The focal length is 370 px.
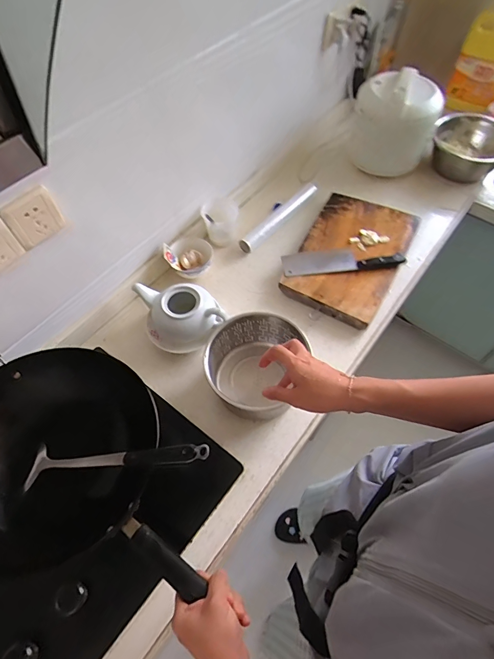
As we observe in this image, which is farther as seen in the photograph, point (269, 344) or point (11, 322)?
point (11, 322)

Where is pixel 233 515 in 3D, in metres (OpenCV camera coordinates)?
(-0.024, 0.340, 0.680)

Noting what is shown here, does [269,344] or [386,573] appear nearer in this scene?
[386,573]

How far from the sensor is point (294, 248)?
108.0 centimetres

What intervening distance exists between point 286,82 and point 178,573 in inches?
51.75

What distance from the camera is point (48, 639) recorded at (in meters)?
0.648

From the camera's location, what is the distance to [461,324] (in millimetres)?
1504

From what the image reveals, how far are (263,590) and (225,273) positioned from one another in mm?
1076

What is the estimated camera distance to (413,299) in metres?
1.510

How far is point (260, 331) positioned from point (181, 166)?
1.458 ft

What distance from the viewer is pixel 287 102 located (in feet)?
3.965

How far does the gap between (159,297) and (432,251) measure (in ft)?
2.375

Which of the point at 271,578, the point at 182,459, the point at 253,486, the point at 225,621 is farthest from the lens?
the point at 271,578

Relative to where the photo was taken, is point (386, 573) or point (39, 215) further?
point (39, 215)

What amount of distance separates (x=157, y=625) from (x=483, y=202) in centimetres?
131.7

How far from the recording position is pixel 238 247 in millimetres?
1015

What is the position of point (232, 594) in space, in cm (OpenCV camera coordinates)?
(-1.7, 32.1, 45.3)

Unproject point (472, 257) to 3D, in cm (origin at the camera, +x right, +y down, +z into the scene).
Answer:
(74.5, -23.7, 123.0)

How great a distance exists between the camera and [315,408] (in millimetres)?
474

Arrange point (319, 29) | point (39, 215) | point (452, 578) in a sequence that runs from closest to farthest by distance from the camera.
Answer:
1. point (452, 578)
2. point (39, 215)
3. point (319, 29)

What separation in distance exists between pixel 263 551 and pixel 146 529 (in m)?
0.965

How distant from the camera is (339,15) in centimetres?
100.4

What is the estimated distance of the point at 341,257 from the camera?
3.198 ft
